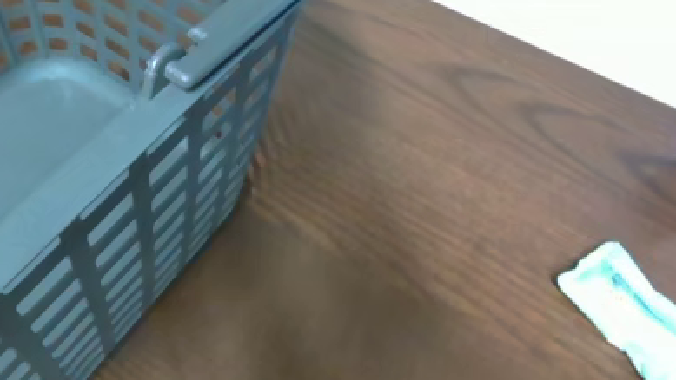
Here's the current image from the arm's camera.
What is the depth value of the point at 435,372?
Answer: 0.43 m
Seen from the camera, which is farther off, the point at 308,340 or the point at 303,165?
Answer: the point at 303,165
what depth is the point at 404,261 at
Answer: 0.48 m
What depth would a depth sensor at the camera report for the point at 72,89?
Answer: 0.48 m
